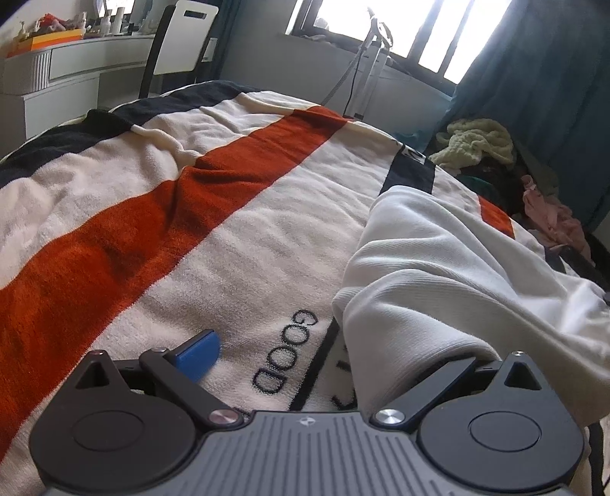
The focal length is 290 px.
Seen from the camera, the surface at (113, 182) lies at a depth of 8.5 inches.
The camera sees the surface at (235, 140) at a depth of 13.6 inches.
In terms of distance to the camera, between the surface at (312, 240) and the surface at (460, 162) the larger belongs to the surface at (460, 162).
